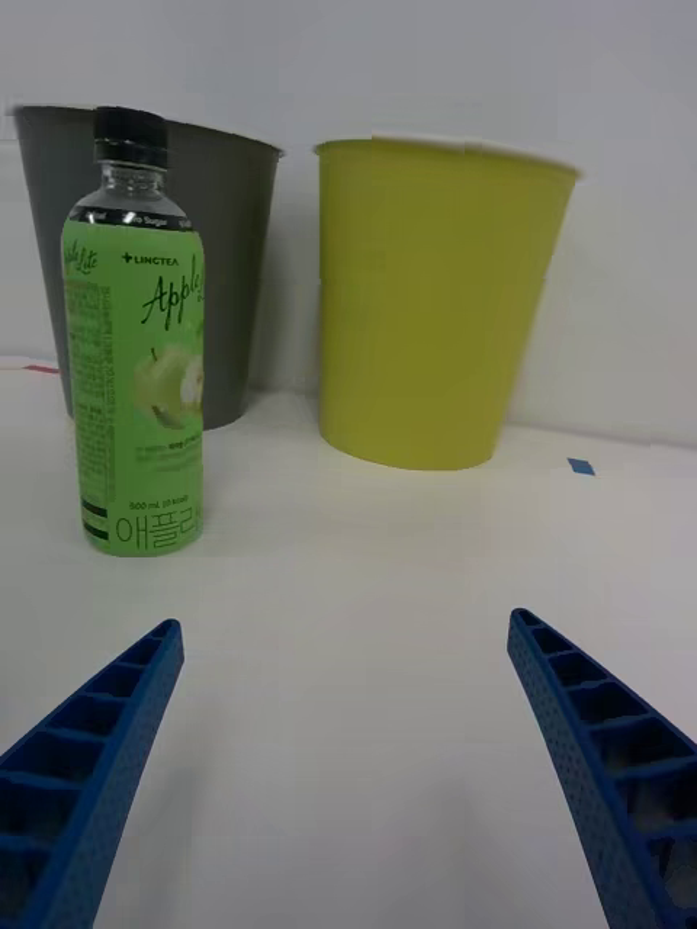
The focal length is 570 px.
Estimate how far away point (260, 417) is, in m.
0.54
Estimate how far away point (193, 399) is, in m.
0.28
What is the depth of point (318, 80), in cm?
50.0
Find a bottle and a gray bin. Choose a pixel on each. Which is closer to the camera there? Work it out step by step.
Bottle: pixel (134, 279), depth ~ 24.3 cm
Gray bin: pixel (228, 192), depth ~ 40.9 cm
Compare the depths: 24.3 < 40.9
Closer to the camera: bottle
